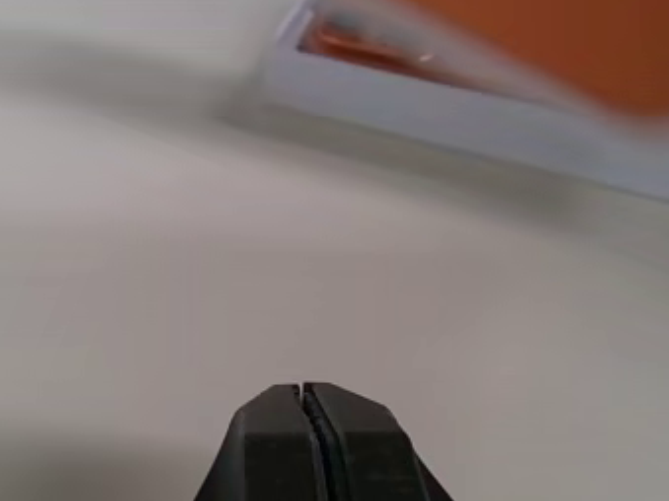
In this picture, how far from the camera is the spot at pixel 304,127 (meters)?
Around 0.261 metres.

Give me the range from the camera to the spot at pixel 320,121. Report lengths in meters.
Around 0.264 metres.

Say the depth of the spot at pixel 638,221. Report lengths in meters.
Around 0.244 metres.

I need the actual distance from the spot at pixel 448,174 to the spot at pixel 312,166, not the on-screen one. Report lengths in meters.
Around 0.042 metres.

